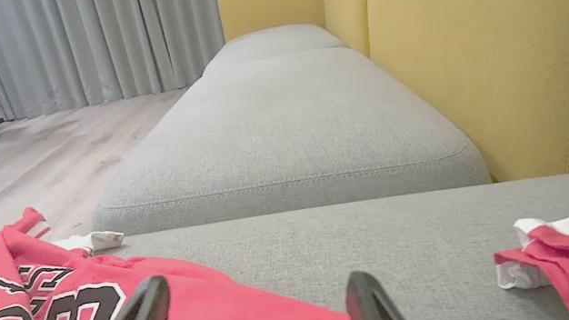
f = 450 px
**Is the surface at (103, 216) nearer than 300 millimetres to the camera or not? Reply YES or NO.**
NO

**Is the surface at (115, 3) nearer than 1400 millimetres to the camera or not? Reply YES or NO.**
NO

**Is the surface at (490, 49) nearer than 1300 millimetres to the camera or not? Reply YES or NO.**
YES

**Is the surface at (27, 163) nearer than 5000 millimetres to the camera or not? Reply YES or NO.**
YES

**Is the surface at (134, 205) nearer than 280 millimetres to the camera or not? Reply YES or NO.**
NO

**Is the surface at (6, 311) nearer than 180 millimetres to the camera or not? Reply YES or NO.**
NO

